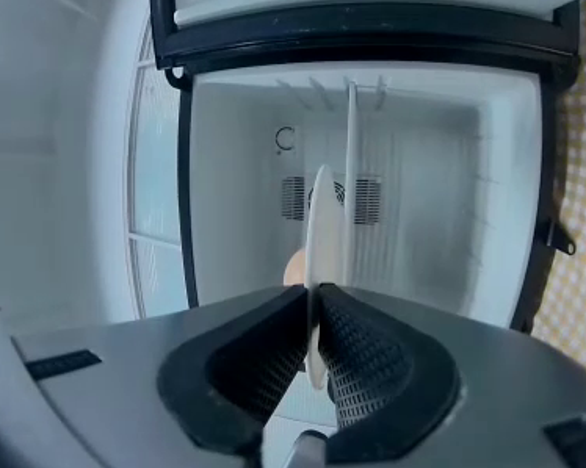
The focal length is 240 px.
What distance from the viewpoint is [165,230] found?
1.345 metres

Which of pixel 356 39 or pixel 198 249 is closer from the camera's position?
pixel 356 39

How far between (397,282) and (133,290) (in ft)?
5.615

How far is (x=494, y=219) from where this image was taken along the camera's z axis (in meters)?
0.272

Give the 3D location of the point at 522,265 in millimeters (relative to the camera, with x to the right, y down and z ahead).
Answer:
(265, 55, 215)

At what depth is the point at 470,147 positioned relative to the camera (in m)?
0.316

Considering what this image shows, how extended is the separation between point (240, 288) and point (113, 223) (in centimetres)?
155.8

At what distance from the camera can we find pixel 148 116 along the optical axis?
48.09 inches

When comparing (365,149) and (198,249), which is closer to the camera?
(198,249)

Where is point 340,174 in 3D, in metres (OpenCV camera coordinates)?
(0.089, -0.109, 0.427)

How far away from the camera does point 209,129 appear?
28.9cm

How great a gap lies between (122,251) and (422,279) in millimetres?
1762

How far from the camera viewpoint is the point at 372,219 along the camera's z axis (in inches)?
17.43

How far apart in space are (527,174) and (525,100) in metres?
0.086

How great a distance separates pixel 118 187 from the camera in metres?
1.391

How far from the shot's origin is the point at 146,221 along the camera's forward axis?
1.383 m

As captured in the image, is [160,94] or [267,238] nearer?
[267,238]

